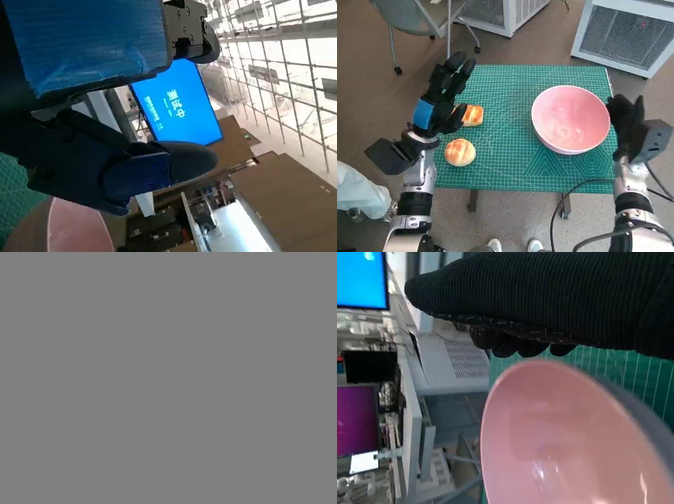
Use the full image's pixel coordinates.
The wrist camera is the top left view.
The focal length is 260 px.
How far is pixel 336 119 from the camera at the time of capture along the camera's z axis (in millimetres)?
3361

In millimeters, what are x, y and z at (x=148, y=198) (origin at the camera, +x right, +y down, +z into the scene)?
(-97, 359, 1261)

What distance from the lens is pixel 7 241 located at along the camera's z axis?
0.293 m

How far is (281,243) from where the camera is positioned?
2.140 m

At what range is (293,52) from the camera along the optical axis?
3.695 metres

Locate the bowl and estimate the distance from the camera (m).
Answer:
[57,247], 0.330 m

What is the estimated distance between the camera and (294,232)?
2194 mm

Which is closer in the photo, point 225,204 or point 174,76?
point 174,76

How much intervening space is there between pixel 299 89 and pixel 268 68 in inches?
30.27

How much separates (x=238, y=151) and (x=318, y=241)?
8.207 feet

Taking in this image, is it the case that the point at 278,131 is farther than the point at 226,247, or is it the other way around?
the point at 278,131

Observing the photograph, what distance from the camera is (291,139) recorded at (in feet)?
14.729

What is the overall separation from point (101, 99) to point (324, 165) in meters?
3.692

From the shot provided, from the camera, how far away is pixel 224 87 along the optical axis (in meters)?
6.125

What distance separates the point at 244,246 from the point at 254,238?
149 mm

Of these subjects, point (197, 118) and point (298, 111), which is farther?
point (298, 111)

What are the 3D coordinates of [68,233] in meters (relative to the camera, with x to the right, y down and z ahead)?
(-0.133, 0.144, 0.345)

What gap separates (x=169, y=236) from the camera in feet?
9.242
